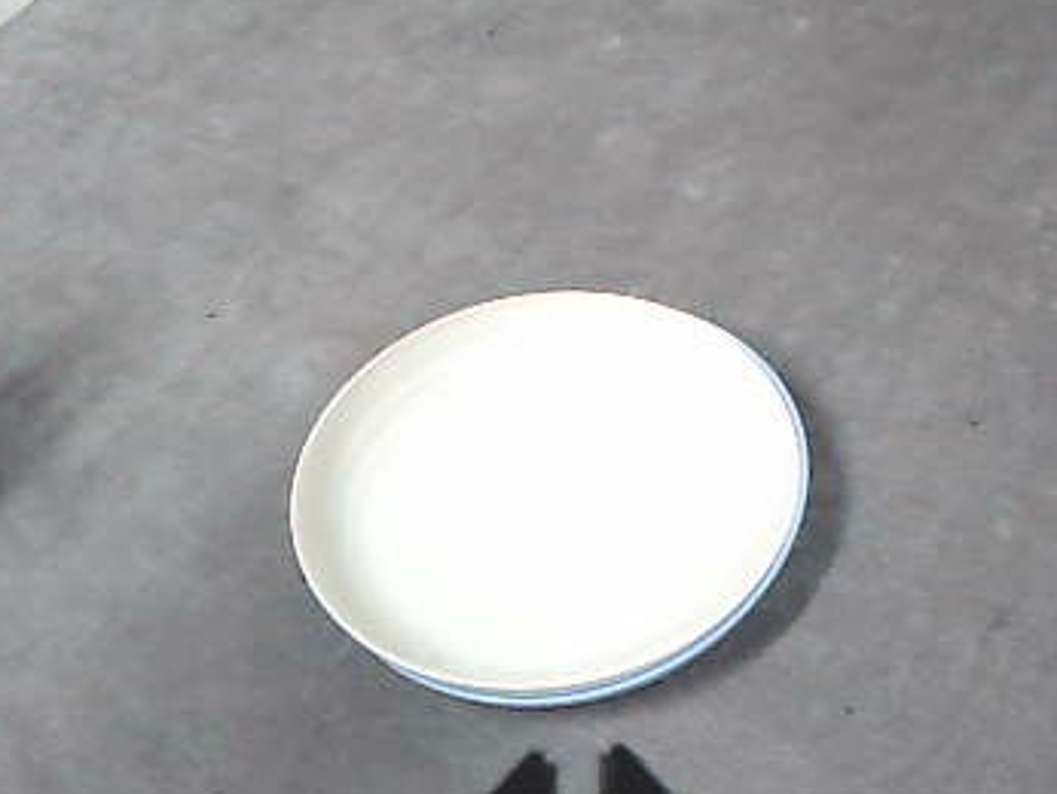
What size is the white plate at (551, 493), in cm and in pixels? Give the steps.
True size ≈ 21.0 cm
Opposite edges: (291, 499), (804, 499)
Size in pixels = 804 - 291 = 513 px
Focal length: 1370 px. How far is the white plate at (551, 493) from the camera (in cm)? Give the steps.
Distance = focal length · true size / size in pixels = 1370 · 21.0 / 513 = 56.1 cm
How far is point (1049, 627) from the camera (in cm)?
49.1
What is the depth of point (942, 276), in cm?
60.2
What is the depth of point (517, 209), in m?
0.687
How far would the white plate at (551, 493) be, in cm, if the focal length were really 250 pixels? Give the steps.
Distance = focal length · true size / size in pixels = 250 · 21.0 / 513 = 10.2 cm
